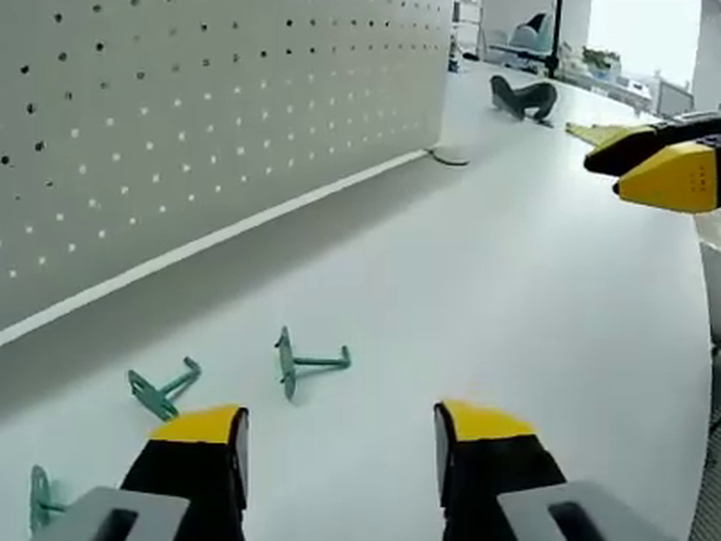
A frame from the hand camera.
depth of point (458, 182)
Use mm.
around 440 mm

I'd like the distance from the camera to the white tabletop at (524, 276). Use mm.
around 302 mm

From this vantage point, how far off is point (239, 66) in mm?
around 244 mm

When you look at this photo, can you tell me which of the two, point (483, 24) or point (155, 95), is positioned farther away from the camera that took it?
point (483, 24)

